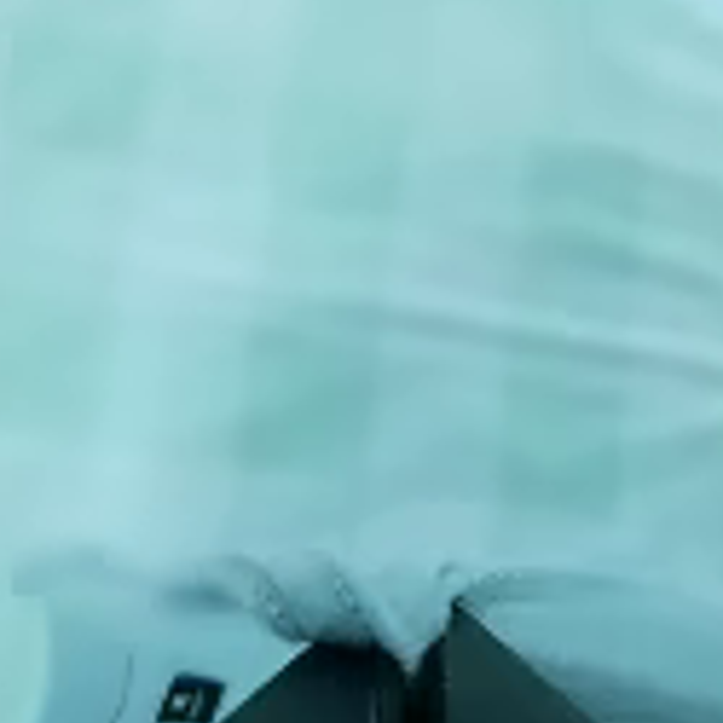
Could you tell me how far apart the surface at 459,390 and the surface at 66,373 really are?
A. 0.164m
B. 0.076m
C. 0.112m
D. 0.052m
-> C
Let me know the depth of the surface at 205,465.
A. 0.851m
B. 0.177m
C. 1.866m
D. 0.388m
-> D
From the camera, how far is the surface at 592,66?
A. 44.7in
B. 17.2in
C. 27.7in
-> B
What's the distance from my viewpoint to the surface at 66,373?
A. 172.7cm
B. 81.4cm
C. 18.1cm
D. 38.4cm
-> D
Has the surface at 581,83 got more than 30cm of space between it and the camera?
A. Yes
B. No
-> A
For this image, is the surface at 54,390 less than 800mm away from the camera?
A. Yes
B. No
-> A
